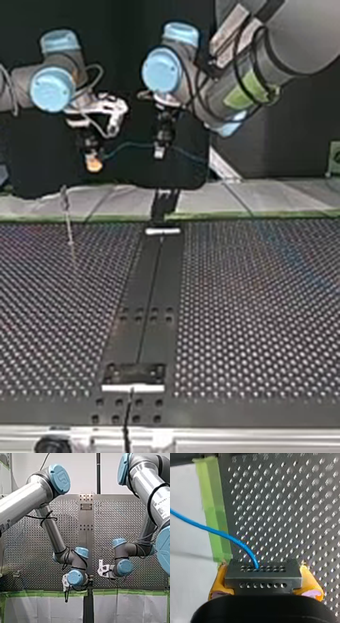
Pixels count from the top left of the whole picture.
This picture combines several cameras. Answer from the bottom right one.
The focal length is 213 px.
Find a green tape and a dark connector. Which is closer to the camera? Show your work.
Green tape: at (213, 506), depth ~ 42.5 cm
Dark connector: at (263, 573), depth ~ 11.1 cm
Depths: 11.1 < 42.5
Answer: dark connector
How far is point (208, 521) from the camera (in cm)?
44.3
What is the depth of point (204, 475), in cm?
40.9
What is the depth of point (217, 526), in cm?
43.9
